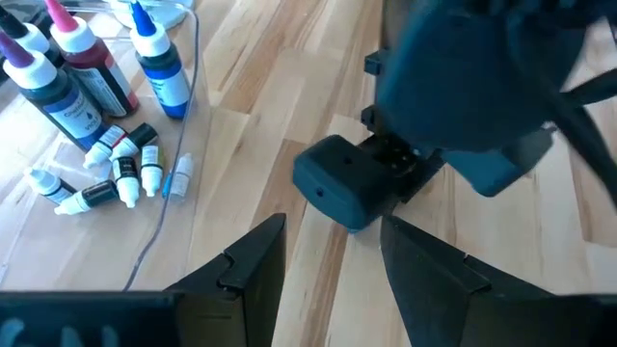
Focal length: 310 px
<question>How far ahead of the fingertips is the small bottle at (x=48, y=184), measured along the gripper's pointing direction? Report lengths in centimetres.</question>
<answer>14.2 centimetres</answer>
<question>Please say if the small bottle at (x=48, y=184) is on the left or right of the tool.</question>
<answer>left</answer>
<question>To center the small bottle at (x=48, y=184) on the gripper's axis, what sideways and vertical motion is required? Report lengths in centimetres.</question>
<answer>left 22.9 centimetres, then down 3.9 centimetres</answer>
